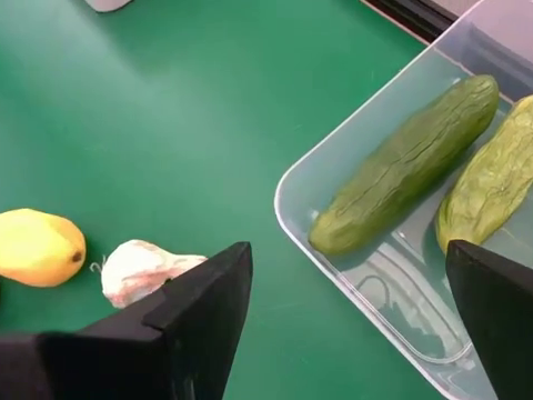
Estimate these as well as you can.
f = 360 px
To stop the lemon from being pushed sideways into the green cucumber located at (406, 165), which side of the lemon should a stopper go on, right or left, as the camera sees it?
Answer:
right
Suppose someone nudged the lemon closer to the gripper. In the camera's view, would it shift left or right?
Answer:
right
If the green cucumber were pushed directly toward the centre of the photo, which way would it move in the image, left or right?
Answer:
left
